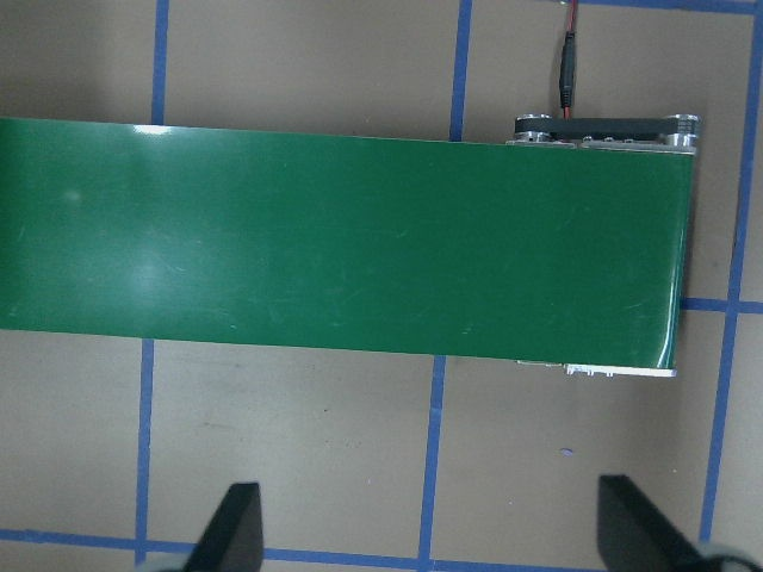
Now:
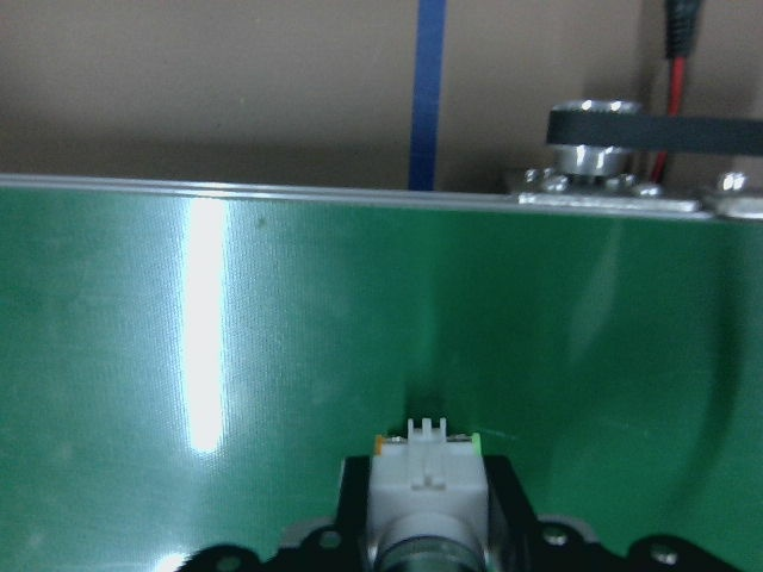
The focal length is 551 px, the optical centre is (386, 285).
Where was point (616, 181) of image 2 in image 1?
[545, 144]
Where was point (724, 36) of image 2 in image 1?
[585, 98]
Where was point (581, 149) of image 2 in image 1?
[530, 133]
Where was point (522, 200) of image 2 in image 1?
[507, 142]
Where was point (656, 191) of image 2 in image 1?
[561, 144]
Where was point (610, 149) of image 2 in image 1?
[542, 133]
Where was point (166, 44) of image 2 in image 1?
[331, 94]
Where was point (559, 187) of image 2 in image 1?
[523, 143]
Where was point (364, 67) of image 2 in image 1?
[427, 107]
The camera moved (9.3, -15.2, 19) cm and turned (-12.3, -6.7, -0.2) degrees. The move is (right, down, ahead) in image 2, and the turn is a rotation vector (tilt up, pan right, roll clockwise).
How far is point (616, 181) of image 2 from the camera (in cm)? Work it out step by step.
In image 1: (545, 144)
Lens distortion: small
Corrected for the turn = (545, 144) rotated by (12.3, 6.7, 0.2) degrees = (636, -1)
Disparity in y = -1 - 181 = -182 px
Pixels from centre = -1 - 285 = -286 px
Depth = (focal length * move down - pixels from centre * move ahead) / disparity = (551 * (-15.2) - (-286) * 19) / (-182) = (-8375.2 - (-5434)) / (-182) = -2941.2 / (-182) = 16.2 cm
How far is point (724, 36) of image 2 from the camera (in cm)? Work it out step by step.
In image 1: (585, 98)
Lens distortion: small
Corrected for the turn = (585, 98) rotated by (12.3, 6.7, 0.2) degrees = (690, -61)
Disparity in y = -61 - 36 = -97 px
Pixels from centre = -61 - 285 = -346 px
Depth = (focal length * move down - pixels from centre * move ahead) / disparity = (551 * (-15.2) - (-346) * 19) / (-97) = (-8375.2 - (-6574)) / (-97) = -1801.2 / (-97) = 18.6 cm
